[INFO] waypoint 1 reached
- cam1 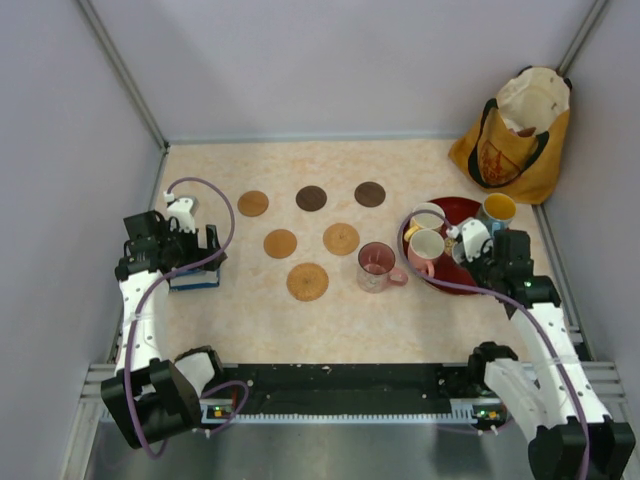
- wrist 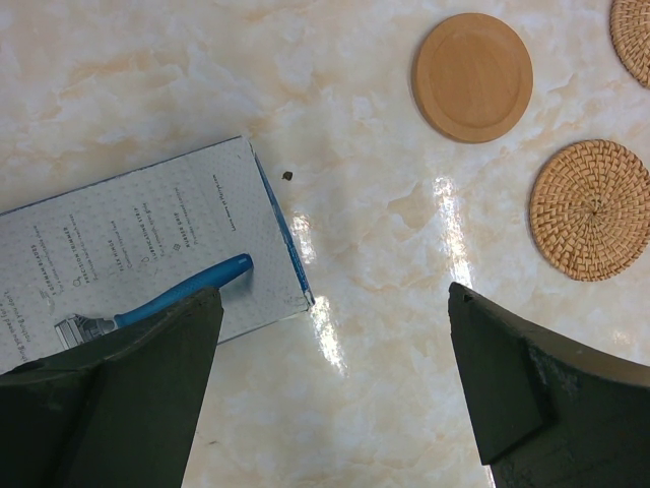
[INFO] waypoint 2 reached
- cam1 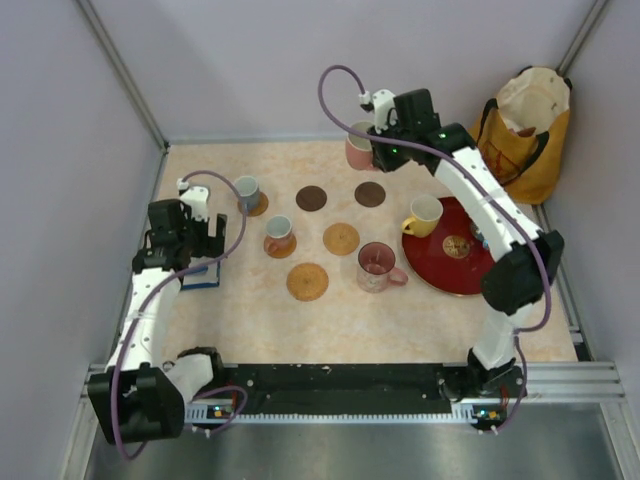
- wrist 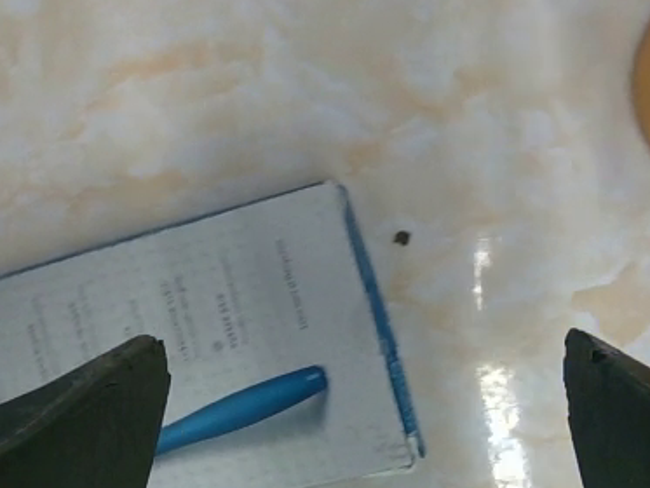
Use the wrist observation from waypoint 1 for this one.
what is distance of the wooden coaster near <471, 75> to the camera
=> about 11.0 in
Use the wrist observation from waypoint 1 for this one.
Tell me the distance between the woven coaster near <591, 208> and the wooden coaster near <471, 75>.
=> about 5.4 in
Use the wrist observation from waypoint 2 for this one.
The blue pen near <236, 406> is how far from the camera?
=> about 10.2 in
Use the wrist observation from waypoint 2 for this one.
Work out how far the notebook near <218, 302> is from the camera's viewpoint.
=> about 10.3 in
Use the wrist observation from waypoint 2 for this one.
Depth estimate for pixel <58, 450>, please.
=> about 3.9 in
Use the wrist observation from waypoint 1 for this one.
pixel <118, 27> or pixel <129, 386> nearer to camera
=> pixel <129, 386>
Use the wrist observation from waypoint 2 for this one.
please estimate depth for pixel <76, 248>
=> about 12.1 in
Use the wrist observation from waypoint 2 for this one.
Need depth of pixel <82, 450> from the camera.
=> about 4.2 in
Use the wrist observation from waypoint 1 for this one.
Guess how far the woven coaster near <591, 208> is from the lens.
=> about 11.8 in
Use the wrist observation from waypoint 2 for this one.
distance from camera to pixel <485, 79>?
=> about 10.9 in
